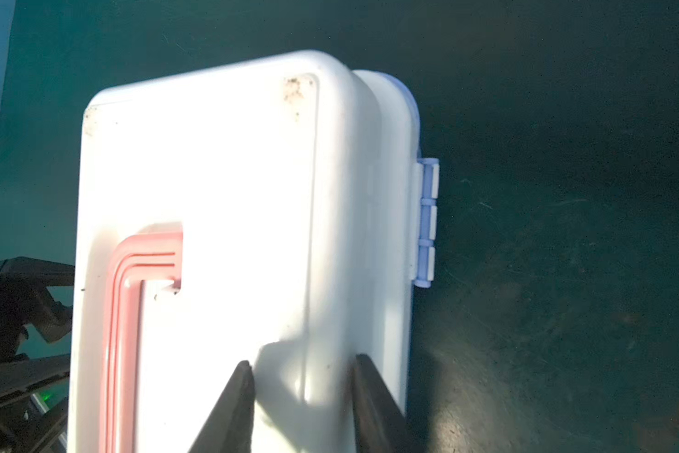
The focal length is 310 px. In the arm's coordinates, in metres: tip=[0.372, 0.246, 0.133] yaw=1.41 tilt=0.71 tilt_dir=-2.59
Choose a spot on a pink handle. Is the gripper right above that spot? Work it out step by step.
Pink handle: pixel (148, 257)
Where the gripper would land: (290, 383)
Error right in the picture ≈ -0.063 m
Error up in the picture ≈ 0.033 m
Picture right, in the arm's axes = (cos(yaw), sin(yaw)) = (cos(1.41), sin(1.41)) = (0.160, 0.987)
Picture up, in the arm's axes = (-sin(yaw), cos(yaw)) = (-0.987, 0.160)
Move = error right * picture right + error up * picture up = -0.063 * (0.160, 0.987) + 0.033 * (-0.987, 0.160) = (-0.043, -0.057) m
New position = tip + move = (0.372, 0.246) + (-0.043, -0.057) = (0.329, 0.189) m
Length of the move = sqrt((-0.043)^2 + (-0.057)^2) = 0.071 m
Lined up (within 0.02 m)? 0.071 >= 0.02, so no
